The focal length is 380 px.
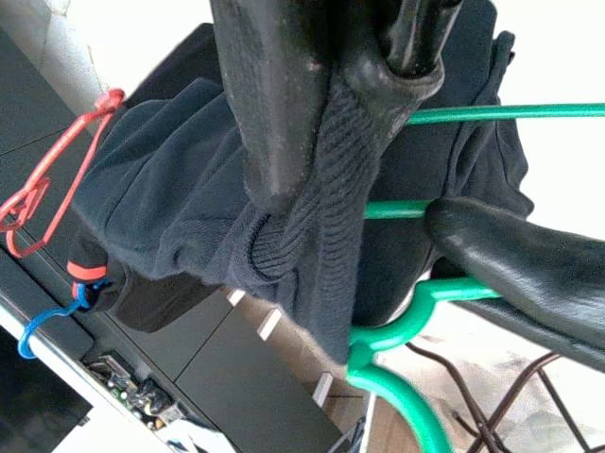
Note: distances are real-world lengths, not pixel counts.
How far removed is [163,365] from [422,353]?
0.698 metres

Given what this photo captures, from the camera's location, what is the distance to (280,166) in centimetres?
6.4

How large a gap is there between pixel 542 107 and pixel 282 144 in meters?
0.146

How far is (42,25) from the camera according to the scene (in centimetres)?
110.2

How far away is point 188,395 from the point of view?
0.983 meters

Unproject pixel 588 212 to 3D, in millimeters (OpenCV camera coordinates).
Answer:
(613, -45, 807)

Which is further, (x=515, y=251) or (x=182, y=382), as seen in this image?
(x=182, y=382)

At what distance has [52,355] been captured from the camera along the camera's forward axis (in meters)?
0.422

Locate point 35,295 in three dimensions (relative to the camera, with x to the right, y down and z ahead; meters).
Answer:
(-0.659, 0.154, 0.925)

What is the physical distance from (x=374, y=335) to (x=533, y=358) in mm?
1164

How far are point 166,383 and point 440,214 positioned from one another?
1.017m

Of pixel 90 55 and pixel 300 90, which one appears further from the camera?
pixel 90 55

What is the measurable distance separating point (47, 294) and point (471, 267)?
1.100 meters

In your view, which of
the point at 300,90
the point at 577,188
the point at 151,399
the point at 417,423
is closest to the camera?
the point at 300,90

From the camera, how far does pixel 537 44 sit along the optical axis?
27.07 inches

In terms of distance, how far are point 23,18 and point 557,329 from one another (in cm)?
151.2

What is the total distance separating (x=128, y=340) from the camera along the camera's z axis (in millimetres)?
923

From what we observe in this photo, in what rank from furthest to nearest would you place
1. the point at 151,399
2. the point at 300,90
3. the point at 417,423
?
1. the point at 151,399
2. the point at 417,423
3. the point at 300,90

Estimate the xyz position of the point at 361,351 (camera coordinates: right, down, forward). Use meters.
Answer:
(0.013, 0.027, 0.086)

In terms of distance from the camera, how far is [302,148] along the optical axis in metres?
0.062

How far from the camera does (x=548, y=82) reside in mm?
711

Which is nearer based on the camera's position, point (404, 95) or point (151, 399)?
point (404, 95)

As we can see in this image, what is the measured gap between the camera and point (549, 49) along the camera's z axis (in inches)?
26.93
